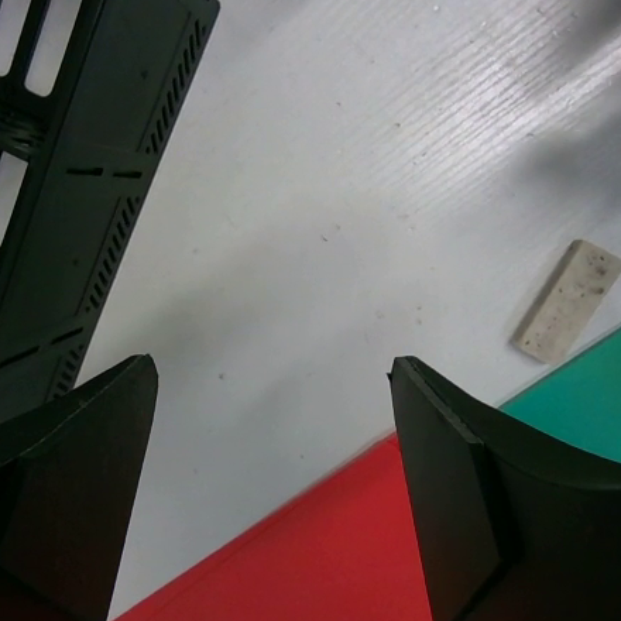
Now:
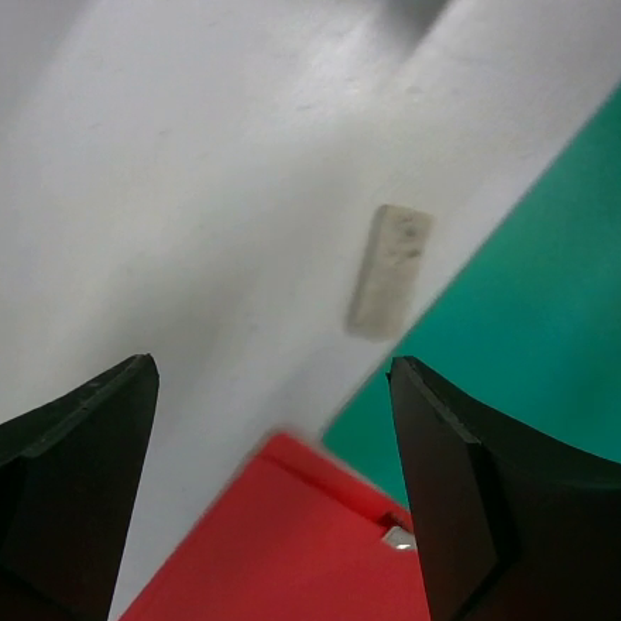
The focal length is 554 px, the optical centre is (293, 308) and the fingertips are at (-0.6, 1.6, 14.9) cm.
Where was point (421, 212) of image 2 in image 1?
[613, 255]
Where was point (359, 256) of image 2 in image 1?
[542, 281]
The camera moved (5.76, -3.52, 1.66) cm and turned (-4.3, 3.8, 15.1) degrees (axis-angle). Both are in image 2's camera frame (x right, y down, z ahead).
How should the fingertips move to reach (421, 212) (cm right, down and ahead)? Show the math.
Match in image 1: (613, 255)
Lens distortion: small
Corrected for the turn = (613, 255) rotated by (4.3, -3.8, -15.1) degrees = (541, 140)
Disparity in x = 541 - 421 = 120 px
Pixels from centre = 541 - 293 = 248 px
Depth = (focal length × move right - pixels from centre × move ahead) / disparity = (554 × 5.76 - 248 × 1.66) / 120 = (3191.04 - 411.68) / 120 = 2779.36 / 120 = 23.2 cm
Right of the camera = (x - centre x) × depth / focal length = (421 - 293) × 23.2 / 554 = 5.4 cm
Down from the camera = (y - centre y) × depth / focal length = (212 - 308) × 23.2 / 554 = -4.0 cm
From the fingertips = (right, down, depth) - fingertips = (5.4, -4.0, 23.2) - (-0.6, 1.6, 14.9) = (6.0, -5.6, 8.3) cm
Would closing now pinch that exact spot? no
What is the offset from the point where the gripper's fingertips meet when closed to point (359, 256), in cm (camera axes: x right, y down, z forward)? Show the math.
Match in image 1: (542, 281)
Lens distortion: small
Corrected for the turn = (542, 281) rotated by (4.3, -3.8, -15.1) degrees = (481, 182)
Disparity in x = 481 - 359 = 122 px
Pixels from centre = 481 - 293 = 188 px
Depth = (focal length × move right - pixels from centre × move ahead) / disparity = (554 × 5.76 - 188 × 1.66) / 122 = (3191.04 - 312.08) / 122 = 2878.96 / 122 = 23.6 cm
Right of the camera = (x - centre x) × depth / focal length = (359 - 293) × 23.6 / 554 = 2.8 cm
Down from the camera = (y - centre y) × depth / focal length = (256 - 308) × 23.6 / 554 = -2.2 cm
From the fingertips = (right, down, depth) - fingertips = (2.8, -2.2, 23.6) - (-0.6, 1.6, 14.9) = (3.4, -3.8, 8.7) cm
Would closing now pinch that exact spot? no
